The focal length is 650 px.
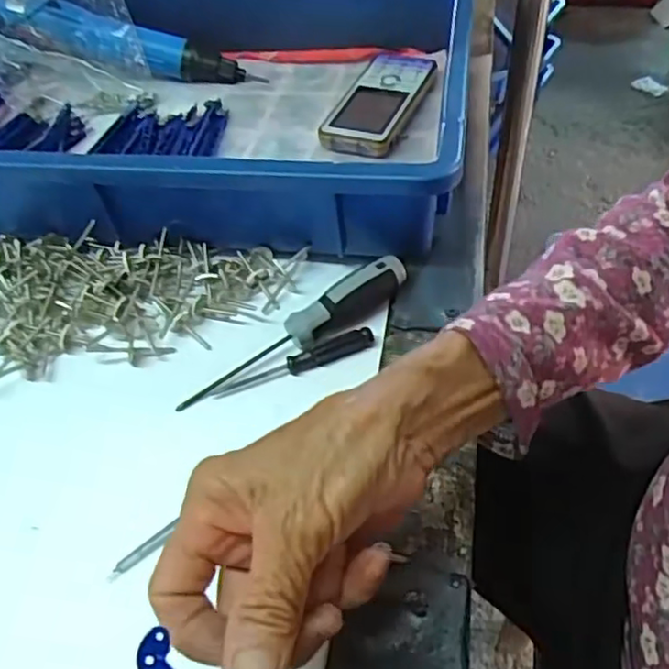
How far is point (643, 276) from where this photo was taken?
28.4cm

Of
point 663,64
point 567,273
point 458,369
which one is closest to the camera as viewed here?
point 458,369

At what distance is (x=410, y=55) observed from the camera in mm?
558

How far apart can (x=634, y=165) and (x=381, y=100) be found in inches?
54.97

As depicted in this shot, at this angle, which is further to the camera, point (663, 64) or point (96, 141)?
point (663, 64)

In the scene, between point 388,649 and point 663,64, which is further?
point 663,64

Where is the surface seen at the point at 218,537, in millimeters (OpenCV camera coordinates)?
(-40, 70, 228)

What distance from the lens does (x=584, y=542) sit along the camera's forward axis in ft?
1.165

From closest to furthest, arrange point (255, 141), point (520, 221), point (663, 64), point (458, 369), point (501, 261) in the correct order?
point (458, 369) < point (255, 141) < point (501, 261) < point (520, 221) < point (663, 64)

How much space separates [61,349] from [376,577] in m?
0.248

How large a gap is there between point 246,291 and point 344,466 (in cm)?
21.0

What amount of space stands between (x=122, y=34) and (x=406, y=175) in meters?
0.355

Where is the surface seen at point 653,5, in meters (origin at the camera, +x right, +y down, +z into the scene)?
(1.198, -1.232, 2.384)

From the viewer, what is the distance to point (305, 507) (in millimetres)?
208

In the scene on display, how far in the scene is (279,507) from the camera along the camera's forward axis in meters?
0.213

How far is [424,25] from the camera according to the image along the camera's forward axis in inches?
22.08

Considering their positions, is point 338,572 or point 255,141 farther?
point 255,141

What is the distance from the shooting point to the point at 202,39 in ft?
1.923

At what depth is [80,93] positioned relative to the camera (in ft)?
1.878

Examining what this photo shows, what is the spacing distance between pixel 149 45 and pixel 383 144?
247 mm

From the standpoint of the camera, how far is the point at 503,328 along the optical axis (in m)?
0.259

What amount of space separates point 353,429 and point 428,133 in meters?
0.337

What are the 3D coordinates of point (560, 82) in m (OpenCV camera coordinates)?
(0.672, -0.748, 1.902)
